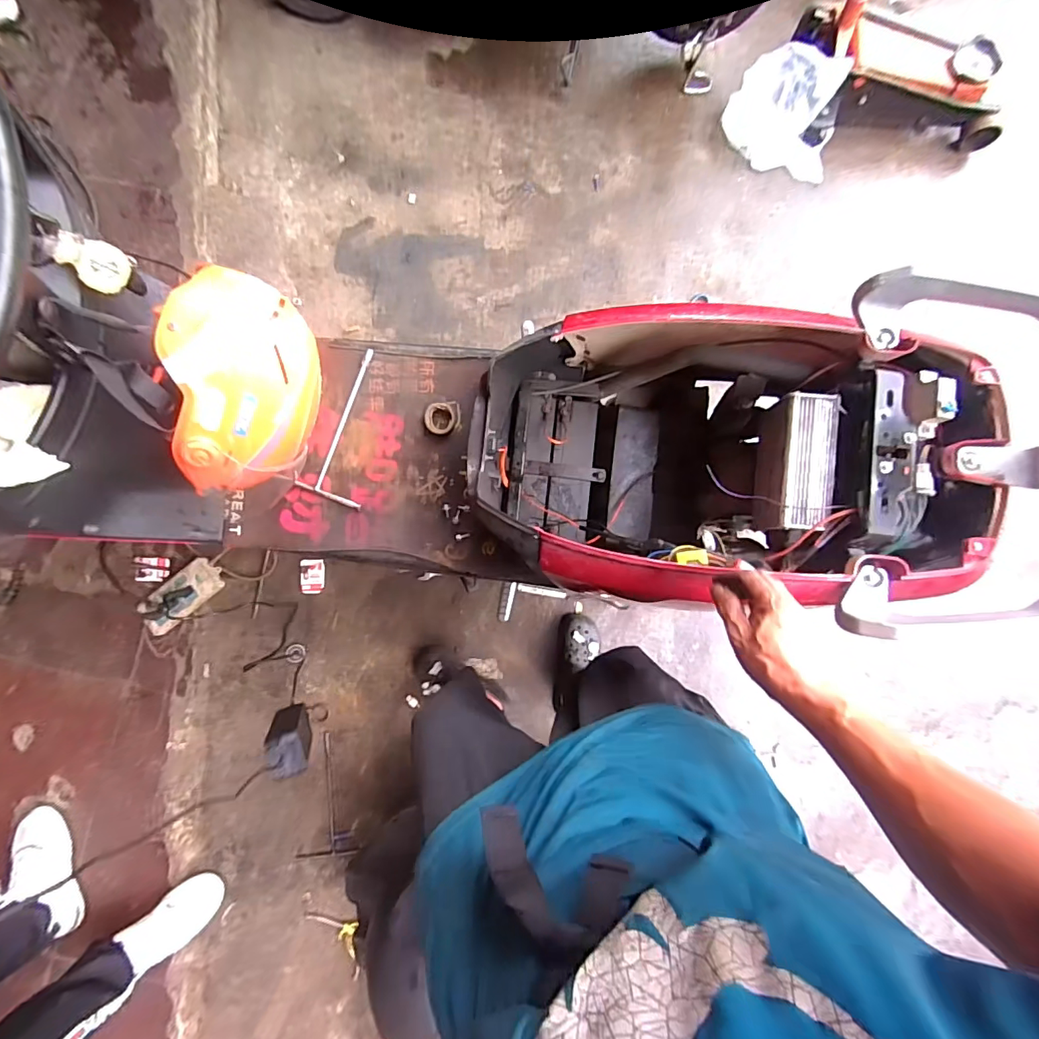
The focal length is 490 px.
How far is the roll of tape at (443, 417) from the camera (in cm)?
83.1
